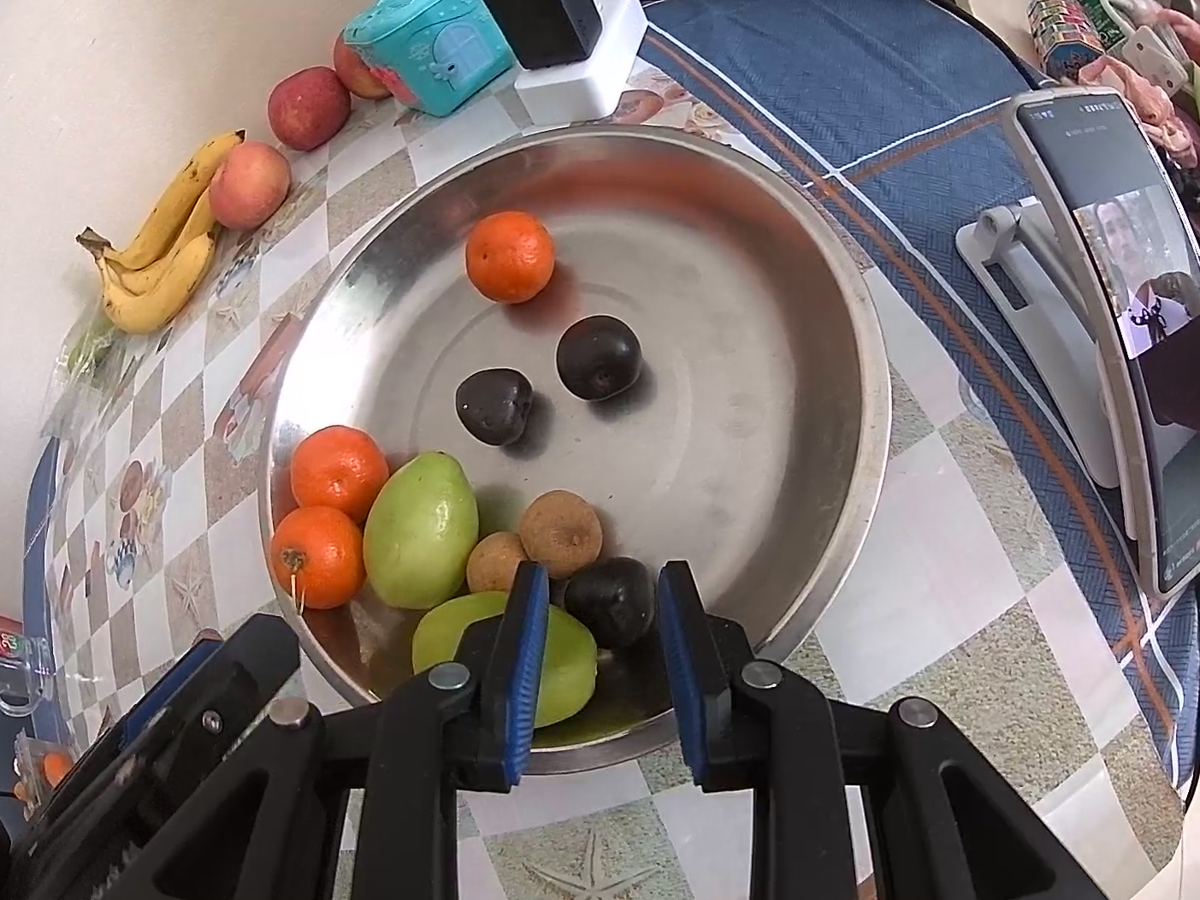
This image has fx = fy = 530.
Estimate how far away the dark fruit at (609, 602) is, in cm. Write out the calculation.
True span: about 2.6 cm
Opposite edges: (591, 565), (631, 647)
Apparent span = sqrt((631 - 591)^2 + (647 - 565)^2) = 91 px
Depth = focal length * true span / apparent span = 530 * 2.6 / 91 = 15.1 cm
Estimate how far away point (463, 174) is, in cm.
20.3
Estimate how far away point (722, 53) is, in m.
0.228
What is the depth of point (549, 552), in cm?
15.0
